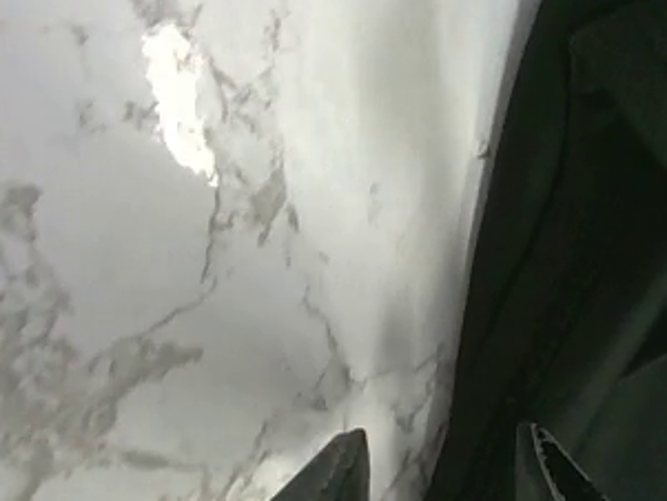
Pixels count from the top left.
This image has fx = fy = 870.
Q1. What distance is the point at (238, 178) from the camera at? Roughly is fine. Don't use digits.
A1. one hundred thirty-four millimetres

Q2. Depth estimate for the point at (353, 342), please. Roughly is fine. Don't use digits.
A2. one hundred fifty-three millimetres

Q3. How much is the distance from the point at (446, 16) to the point at (353, 342)? Roughly is fine. Don't use digits.
A3. fifty-six millimetres

Q4. Estimate the camera's range to the point at (284, 433). Roughly is fine. Don't use digits.
A4. one hundred fifty-three millimetres

Q5. Need depth of the point at (457, 169) from the camera. Roughly is fine. Don't use digits.
A5. one hundred fifty-one millimetres

Q6. Tell me how far it is between the point at (284, 433) and the point at (457, 169). Roughly is fine. Don't use digits.
A6. fifty-five millimetres

Q7. How far does the camera sit from the point at (446, 16)? Roughly is fine. Don't use digits.
A7. one hundred forty millimetres

